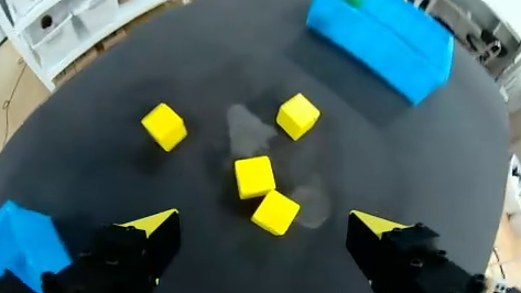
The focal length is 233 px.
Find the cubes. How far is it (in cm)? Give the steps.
Location: (254, 176)
Edges: (250, 157), (258, 196)
Span in the image = √((258 − 250)² + (196 − 157)²) = 40 px
Real span ≈ 3.5 cm
Distance = focal length × real span ÷ span in the image = 233 × 3.5 ÷ 40 = 20.4 cm
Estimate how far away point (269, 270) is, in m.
0.188
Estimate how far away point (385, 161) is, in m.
0.252
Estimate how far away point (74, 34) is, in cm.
92.8
